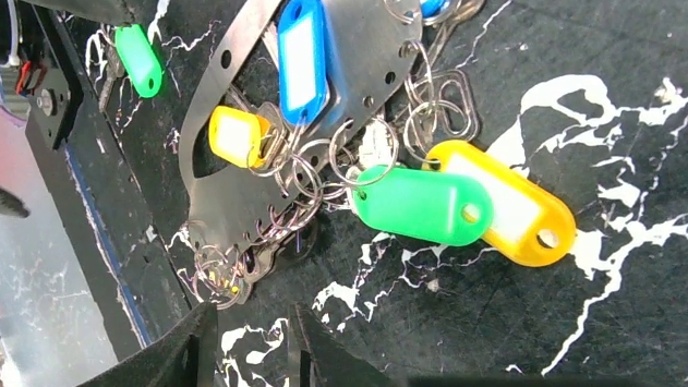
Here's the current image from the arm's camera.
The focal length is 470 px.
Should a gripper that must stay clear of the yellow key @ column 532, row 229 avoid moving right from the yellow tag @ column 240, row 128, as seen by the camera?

yes

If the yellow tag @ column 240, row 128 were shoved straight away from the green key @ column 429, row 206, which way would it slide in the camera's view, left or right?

left

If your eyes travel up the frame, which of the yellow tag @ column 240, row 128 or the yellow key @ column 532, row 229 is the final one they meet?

the yellow tag

